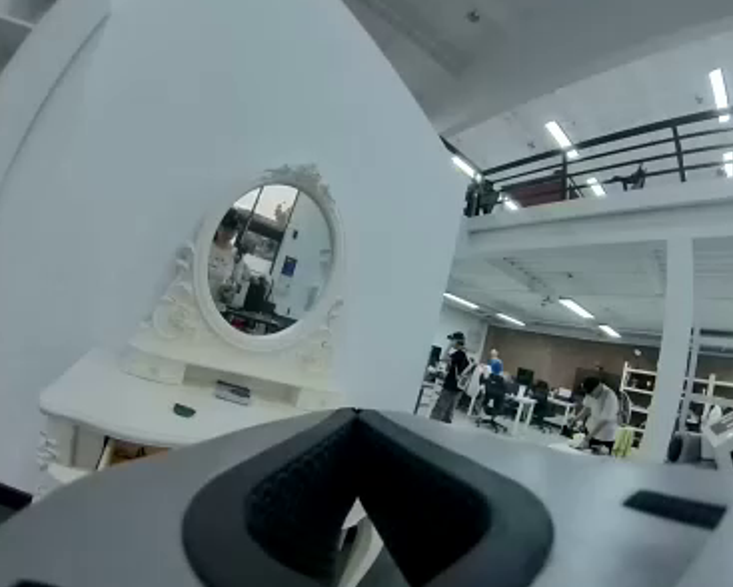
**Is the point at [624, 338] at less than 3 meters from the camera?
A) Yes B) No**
B

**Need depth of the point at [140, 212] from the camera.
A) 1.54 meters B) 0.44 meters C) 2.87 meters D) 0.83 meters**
D

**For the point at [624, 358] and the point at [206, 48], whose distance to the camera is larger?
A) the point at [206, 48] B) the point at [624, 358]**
B

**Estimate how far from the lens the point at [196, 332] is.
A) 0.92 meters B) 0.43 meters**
A

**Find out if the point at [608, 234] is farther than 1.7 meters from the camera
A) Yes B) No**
A

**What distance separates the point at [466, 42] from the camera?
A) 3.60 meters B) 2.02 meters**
A

